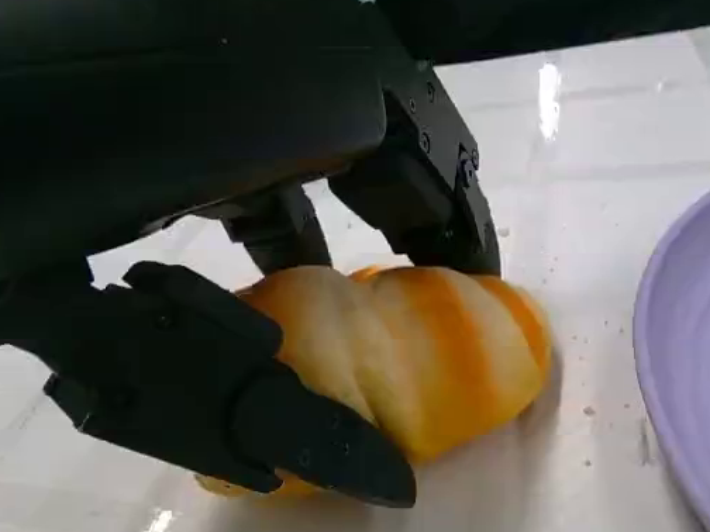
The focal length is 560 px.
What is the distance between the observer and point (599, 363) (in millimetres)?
160

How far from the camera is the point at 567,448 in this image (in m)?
0.141

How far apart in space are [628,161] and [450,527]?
184 millimetres

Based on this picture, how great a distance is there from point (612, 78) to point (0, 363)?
13.61 inches

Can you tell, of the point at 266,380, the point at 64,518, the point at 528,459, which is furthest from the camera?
the point at 64,518

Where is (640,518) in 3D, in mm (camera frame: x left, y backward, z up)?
(-67, -121, -59)

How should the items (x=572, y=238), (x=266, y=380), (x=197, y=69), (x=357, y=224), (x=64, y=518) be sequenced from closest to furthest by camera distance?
(x=197, y=69), (x=266, y=380), (x=64, y=518), (x=572, y=238), (x=357, y=224)

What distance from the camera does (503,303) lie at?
0.473ft

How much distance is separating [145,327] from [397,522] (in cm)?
9.0

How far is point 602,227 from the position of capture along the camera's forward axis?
0.210 meters

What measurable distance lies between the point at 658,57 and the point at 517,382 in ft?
0.901

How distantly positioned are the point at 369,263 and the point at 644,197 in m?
0.115

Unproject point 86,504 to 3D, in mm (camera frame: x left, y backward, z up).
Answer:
(84, -175, -75)

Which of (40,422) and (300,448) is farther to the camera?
(40,422)

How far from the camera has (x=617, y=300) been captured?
178 mm

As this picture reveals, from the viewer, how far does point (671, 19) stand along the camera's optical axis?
1.792 ft

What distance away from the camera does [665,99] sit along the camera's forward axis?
277 mm

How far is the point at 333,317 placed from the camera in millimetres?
124

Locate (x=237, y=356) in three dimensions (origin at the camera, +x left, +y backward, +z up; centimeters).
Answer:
(1.9, -9.3, -1.5)

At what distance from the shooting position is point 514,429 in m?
0.150

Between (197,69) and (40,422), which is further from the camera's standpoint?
(40,422)

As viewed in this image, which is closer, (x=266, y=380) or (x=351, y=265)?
(x=266, y=380)

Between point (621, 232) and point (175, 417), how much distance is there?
0.178 metres
